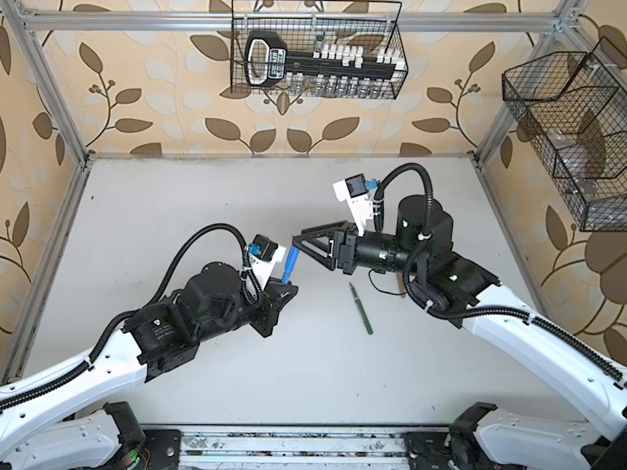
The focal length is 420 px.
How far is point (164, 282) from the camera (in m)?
0.64
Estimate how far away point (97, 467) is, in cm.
62.2
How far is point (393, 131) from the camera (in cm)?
119.5
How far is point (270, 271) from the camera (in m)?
0.63
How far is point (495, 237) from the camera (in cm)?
107.4
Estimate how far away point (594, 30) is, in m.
0.86
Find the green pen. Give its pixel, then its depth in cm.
(363, 316), 91.3 cm
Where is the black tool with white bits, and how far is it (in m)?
(344, 58), 0.832 m
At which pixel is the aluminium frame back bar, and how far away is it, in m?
(364, 20), 0.915 m
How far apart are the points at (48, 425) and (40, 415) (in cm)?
3.0
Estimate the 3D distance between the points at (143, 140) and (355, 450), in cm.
92.5
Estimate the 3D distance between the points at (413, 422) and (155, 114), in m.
0.93
